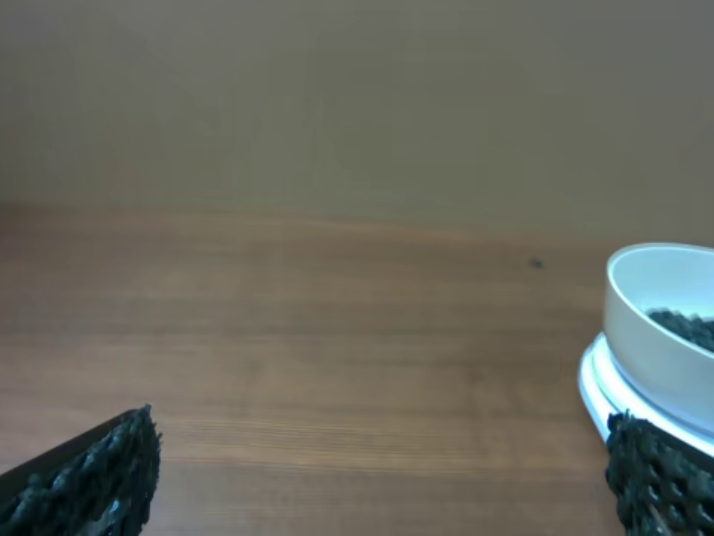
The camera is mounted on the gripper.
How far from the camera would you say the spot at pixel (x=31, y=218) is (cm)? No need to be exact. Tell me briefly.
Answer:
About 59 cm.
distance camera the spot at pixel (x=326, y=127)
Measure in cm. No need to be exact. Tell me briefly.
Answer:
Depth: 57 cm.
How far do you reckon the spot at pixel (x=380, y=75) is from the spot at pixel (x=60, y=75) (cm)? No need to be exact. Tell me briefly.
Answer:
About 35 cm, straight-line.
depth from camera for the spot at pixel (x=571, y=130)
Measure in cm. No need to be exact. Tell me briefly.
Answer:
Roughly 56 cm from the viewpoint.
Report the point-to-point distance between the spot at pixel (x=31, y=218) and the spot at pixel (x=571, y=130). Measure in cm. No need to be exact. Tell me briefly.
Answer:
Estimated: 65 cm.
